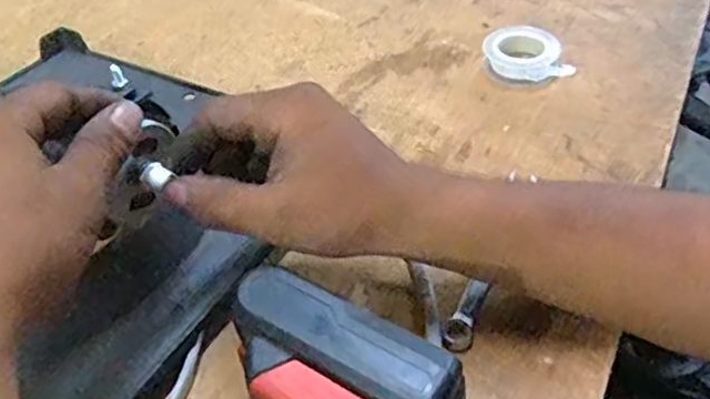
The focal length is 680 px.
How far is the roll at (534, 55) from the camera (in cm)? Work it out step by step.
Opposite edges: (487, 67), (575, 68)
Physical span ≈ 7.2 cm
Span in pixels = √((575 − 487)² + (68 − 67)²) = 88 px
Distance = focal length × physical span ÷ span in pixels = 680 × 7.2 ÷ 88 = 55.6 cm
